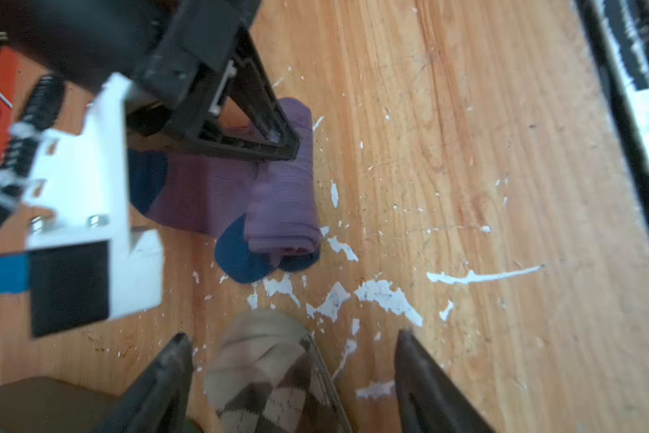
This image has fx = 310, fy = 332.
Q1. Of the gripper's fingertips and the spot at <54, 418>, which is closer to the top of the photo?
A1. The gripper's fingertips

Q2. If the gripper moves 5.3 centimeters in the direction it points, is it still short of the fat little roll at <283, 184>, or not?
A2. Yes

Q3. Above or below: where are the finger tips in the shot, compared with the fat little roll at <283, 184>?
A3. Below

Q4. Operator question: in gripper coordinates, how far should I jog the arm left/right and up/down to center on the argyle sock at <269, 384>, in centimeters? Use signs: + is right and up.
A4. (-1.0, -11.3)

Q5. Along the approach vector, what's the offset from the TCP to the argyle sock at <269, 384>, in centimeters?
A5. 5.8

